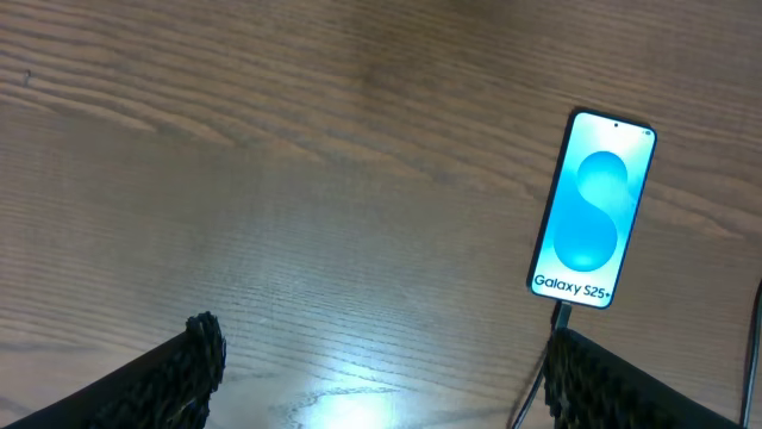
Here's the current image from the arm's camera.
* **the phone at x=610, y=142 breadth:** 0.075m
* **depth reading for the phone at x=610, y=142:** 0.316m
